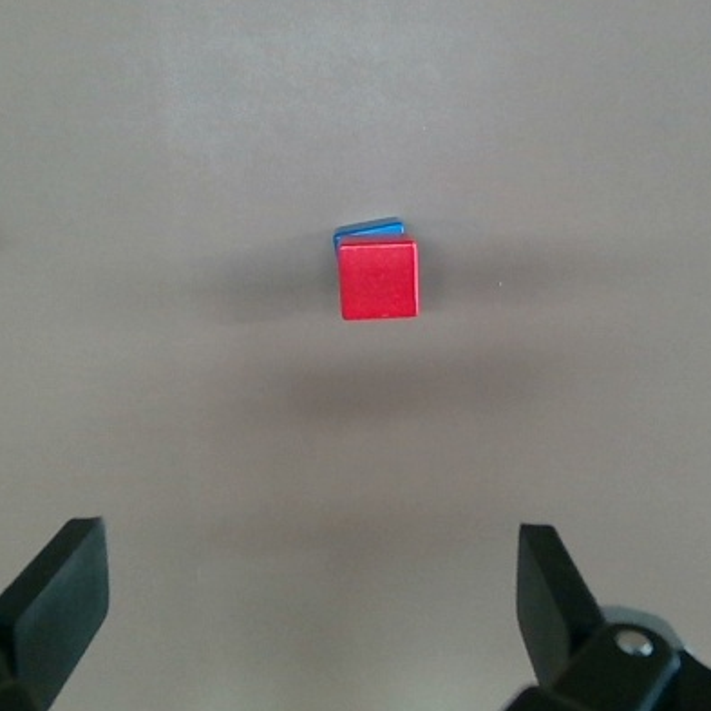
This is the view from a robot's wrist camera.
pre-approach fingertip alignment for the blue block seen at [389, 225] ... right: 1.2 inches, up: 2.4 inches
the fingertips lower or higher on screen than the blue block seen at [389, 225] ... lower
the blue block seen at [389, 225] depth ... 19.3 inches
